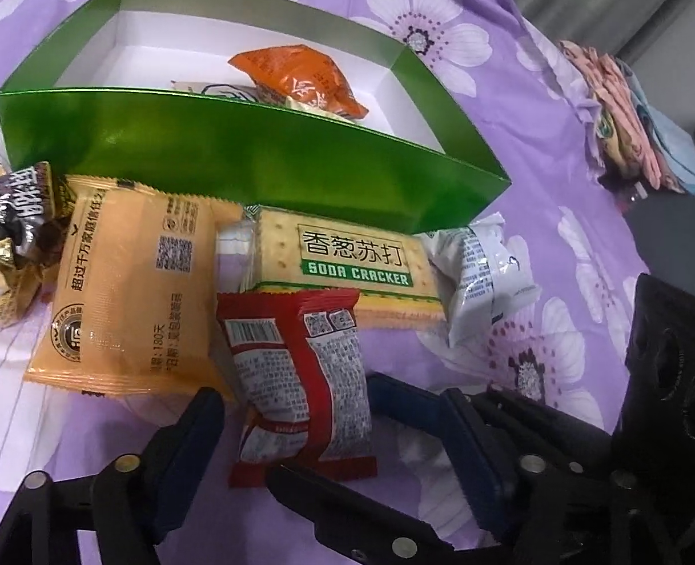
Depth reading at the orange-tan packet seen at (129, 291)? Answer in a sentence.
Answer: In this image, the depth of the orange-tan packet seen at (129, 291) is roughly 10.3 cm.
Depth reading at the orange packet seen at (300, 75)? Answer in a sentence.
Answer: In this image, the depth of the orange packet seen at (300, 75) is roughly 20.0 cm.
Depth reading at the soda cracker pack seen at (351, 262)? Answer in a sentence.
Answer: In this image, the depth of the soda cracker pack seen at (351, 262) is roughly 17.2 cm.
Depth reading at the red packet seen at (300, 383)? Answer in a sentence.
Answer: In this image, the depth of the red packet seen at (300, 383) is roughly 12.0 cm.
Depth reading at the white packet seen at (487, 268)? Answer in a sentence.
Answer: In this image, the depth of the white packet seen at (487, 268) is roughly 18.6 cm.
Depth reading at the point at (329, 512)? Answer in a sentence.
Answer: In this image, the depth of the point at (329, 512) is roughly 8.3 cm.
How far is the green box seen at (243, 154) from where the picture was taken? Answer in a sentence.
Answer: The distance between the lens and the green box seen at (243, 154) is 13.7 cm.
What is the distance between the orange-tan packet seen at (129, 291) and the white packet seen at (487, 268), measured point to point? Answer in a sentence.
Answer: From the orange-tan packet seen at (129, 291) to the white packet seen at (487, 268) it is 17.4 cm.
